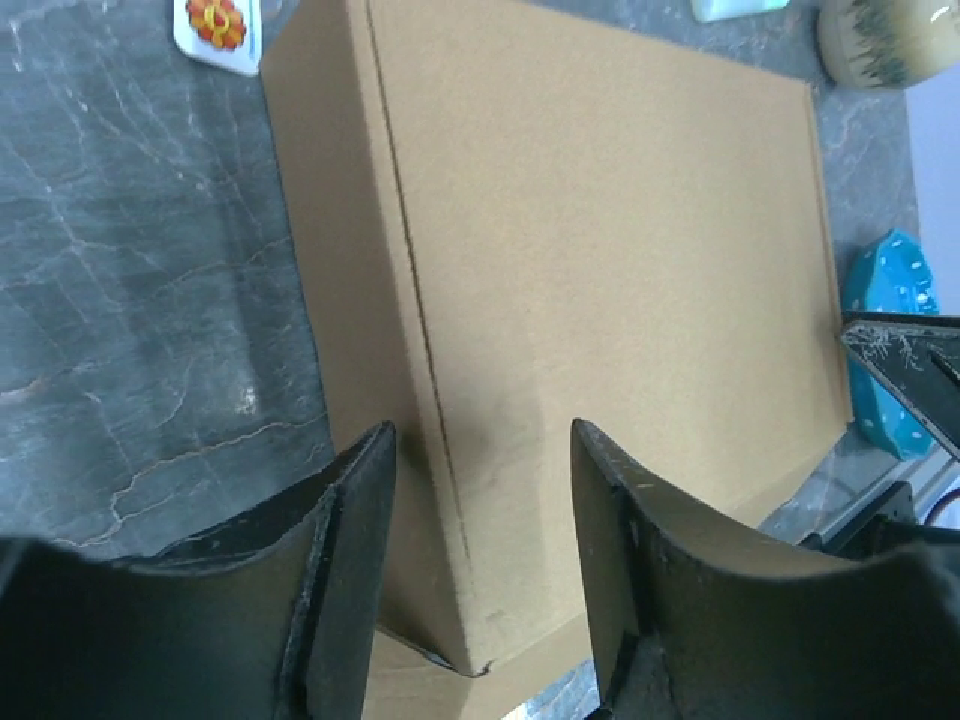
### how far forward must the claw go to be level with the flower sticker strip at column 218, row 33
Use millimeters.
106mm.

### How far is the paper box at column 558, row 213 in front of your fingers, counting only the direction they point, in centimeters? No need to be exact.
7cm.

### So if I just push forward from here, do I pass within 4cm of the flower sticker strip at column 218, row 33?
No.

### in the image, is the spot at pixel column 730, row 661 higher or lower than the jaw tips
Lower.

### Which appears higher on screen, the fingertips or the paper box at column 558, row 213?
The paper box at column 558, row 213.

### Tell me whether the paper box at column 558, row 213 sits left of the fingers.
No.

